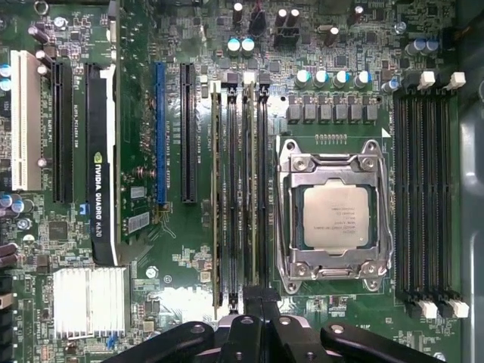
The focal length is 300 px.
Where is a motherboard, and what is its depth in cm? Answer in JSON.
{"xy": [200, 150], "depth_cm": 19.9}
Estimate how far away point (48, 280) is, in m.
0.195
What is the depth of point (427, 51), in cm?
20.0
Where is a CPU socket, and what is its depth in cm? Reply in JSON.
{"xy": [333, 234], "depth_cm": 19.5}
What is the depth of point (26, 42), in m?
0.195
